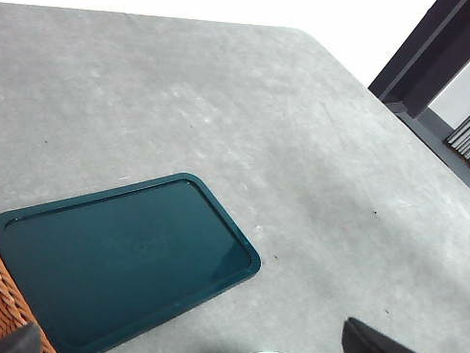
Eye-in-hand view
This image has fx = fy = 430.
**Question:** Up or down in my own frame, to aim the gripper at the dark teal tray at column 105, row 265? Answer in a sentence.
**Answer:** For pointing at the dark teal tray at column 105, row 265, the required vertical shift in the gripper frame is down.

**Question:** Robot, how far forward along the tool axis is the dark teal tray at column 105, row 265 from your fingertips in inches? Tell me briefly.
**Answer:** Roughly 11.5 inches ahead of the tips.

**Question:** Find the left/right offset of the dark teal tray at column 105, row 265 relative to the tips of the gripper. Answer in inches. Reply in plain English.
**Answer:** For the dark teal tray at column 105, row 265: 3.5 inches left.

